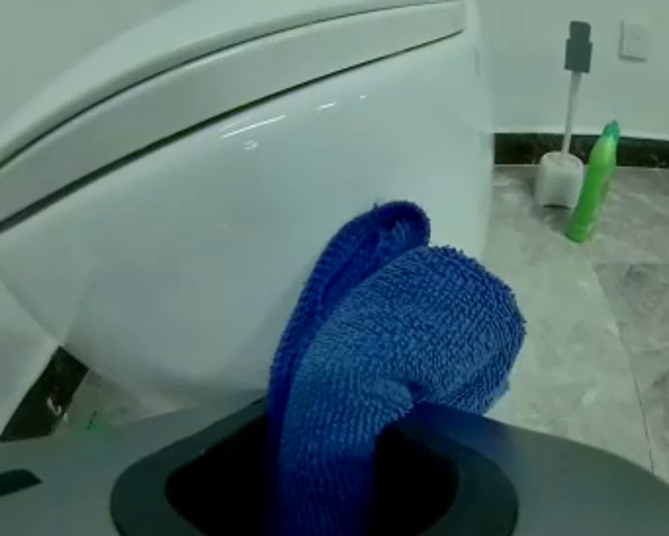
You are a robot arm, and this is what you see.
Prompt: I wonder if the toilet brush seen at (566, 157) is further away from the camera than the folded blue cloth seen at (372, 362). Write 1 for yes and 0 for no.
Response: 1

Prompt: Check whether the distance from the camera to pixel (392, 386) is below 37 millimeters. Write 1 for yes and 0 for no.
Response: 0

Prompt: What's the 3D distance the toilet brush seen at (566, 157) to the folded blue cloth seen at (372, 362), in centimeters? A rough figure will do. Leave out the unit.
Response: 78

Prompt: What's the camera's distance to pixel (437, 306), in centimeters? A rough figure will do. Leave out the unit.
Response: 8

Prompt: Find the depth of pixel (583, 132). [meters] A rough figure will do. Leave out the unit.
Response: 0.63

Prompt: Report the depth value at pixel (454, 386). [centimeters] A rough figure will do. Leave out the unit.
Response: 9

